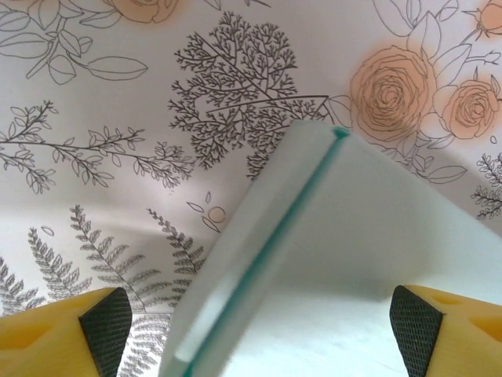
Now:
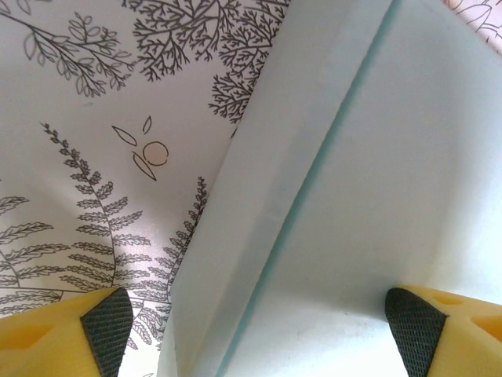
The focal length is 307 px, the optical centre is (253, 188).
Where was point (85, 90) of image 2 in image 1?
[168, 184]
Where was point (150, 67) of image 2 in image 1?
[204, 161]
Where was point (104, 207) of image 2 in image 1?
[189, 255]
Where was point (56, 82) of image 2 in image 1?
[152, 183]
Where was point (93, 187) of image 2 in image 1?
[181, 243]
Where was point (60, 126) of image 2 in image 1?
[157, 208]
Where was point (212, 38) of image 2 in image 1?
[240, 133]
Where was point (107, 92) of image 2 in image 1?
[181, 182]
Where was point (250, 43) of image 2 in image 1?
[267, 129]
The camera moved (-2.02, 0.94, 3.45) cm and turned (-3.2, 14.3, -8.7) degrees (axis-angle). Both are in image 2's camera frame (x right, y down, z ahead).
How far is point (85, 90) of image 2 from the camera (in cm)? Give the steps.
Match in image 1: (168, 184)
Lens distortion: small
With the camera's turn undone = (168, 184) rotated by (3.2, -14.3, 8.7) degrees = (80, 145)
Shift in y = 145 − 90 = 55 px
Pixels from centre = 145 − 188 = -43 px
Depth = (focal length × move down − pixels from centre × move ahead) / shift = (307 × 0.94 − (-43) × 3.45) / 55 = (288.58 − (-148.35)) / 55 = 436.93 / 55 = 7.9 cm
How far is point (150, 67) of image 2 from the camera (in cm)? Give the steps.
Match in image 1: (204, 161)
Lens distortion: small
With the camera's turn undone = (204, 161) rotated by (3.2, -14.3, 8.7) degrees = (127, 127)
Shift in y = 127 − 67 = 60 px
Pixels from centre = 127 − 188 = -61 px
Depth = (focal length × move down − pixels from centre × move ahead) / shift = (307 × 0.94 − (-61) × 3.45) / 60 = (288.58 − (-210.45)) / 60 = 499.03 / 60 = 8.3 cm
